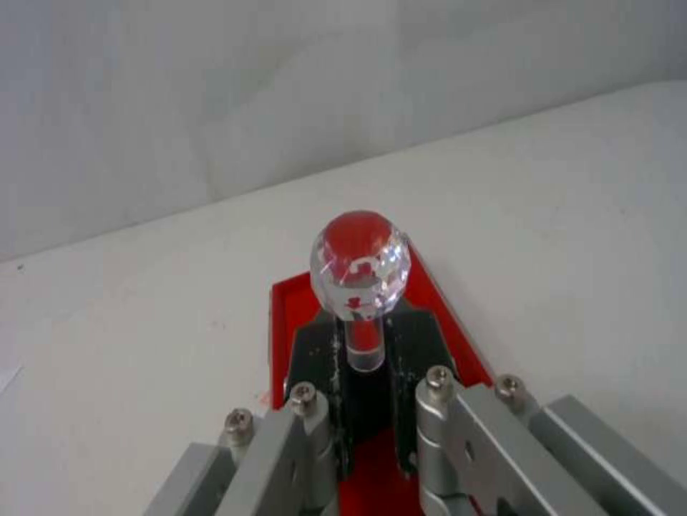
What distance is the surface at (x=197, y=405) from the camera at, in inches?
7.1
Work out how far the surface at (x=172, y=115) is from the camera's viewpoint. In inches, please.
13.8
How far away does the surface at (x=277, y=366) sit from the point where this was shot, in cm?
16.2
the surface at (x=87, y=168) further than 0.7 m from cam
no
